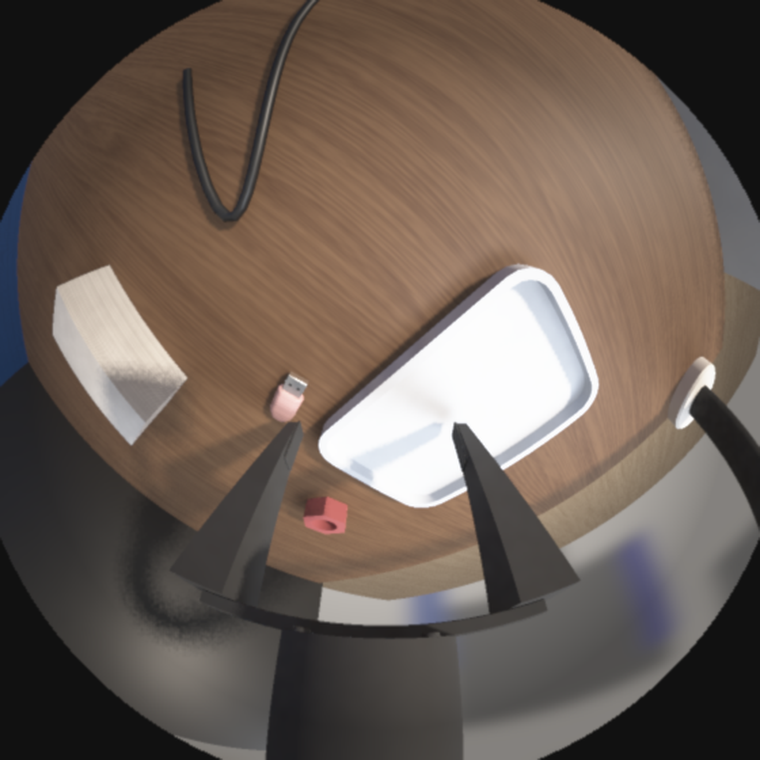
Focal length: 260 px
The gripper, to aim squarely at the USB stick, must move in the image up.
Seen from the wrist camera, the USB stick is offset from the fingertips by 5 cm to the left.
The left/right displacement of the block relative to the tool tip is 16 cm to the left.
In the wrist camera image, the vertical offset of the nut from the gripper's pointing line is 10 cm down.
